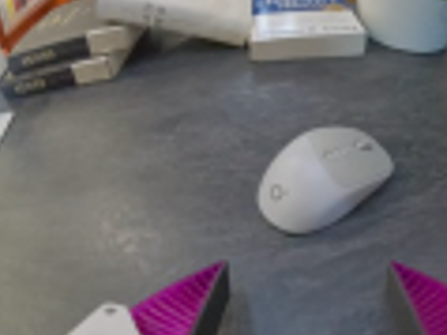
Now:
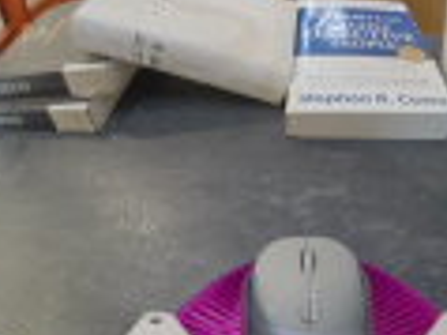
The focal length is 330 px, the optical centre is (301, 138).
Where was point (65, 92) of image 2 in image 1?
[86, 53]
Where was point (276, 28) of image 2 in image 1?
[238, 0]
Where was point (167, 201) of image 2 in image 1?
[172, 103]
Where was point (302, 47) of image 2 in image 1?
[257, 10]
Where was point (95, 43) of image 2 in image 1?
[116, 11]
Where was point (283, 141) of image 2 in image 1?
[247, 65]
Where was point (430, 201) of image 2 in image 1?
[351, 85]
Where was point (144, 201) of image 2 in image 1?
[155, 106]
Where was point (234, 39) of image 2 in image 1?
[211, 5]
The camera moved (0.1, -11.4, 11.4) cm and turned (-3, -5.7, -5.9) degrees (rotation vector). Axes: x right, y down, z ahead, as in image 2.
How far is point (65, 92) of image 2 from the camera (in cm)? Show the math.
Match in image 1: (86, 53)
Lens distortion: too large to triangulate
Estimated depth ≈ 26.4 cm
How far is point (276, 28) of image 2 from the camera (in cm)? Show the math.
Match in image 1: (238, 0)
Lens distortion: too large to triangulate
Estimated depth ≈ 31.3 cm
